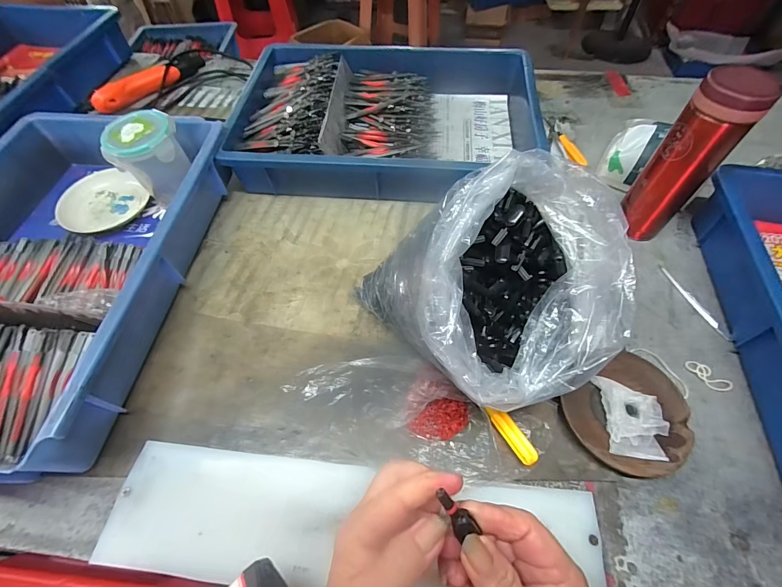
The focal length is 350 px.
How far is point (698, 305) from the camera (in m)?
0.41
